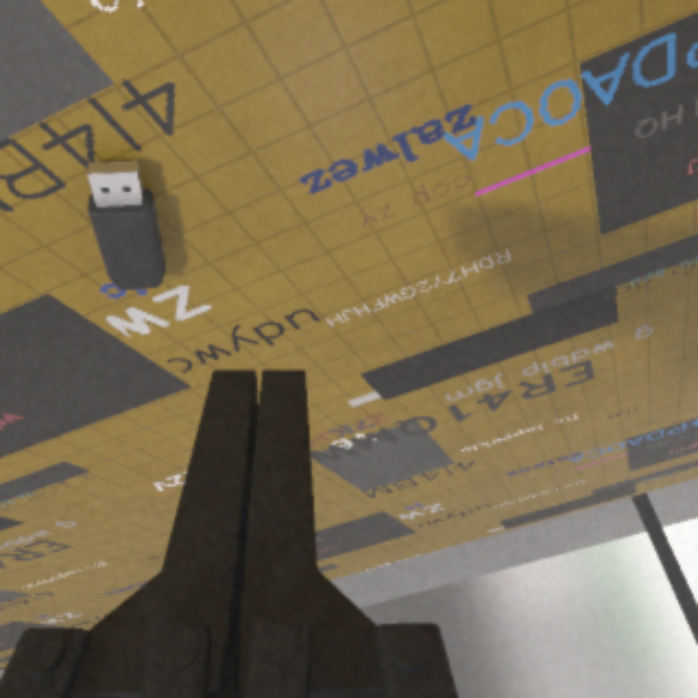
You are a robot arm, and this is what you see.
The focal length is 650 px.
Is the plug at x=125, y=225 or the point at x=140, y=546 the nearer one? The plug at x=125, y=225.
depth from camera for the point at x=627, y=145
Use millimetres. Approximately 191 millimetres.
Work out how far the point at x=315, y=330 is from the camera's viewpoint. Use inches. Approximately 9.8 inches.
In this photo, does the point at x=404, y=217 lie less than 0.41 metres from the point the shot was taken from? Yes.
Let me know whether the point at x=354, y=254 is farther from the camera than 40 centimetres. No.
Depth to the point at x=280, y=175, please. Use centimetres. Approximately 17.5 centimetres.
